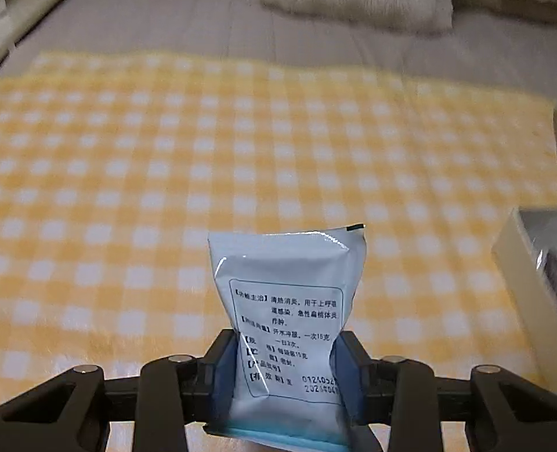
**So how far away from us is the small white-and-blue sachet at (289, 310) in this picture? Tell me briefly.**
5.3 inches from the camera.

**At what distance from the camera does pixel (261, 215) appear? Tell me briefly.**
It's 14.4 inches away.

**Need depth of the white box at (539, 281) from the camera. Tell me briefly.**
11.3 inches.

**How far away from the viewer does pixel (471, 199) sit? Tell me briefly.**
About 16.1 inches.

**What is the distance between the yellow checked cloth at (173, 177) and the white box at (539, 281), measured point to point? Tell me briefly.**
The distance is about 12.6 inches.

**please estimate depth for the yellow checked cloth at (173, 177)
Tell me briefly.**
Estimated at 15.0 inches.

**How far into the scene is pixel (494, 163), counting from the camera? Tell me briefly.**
The depth is 17.7 inches.

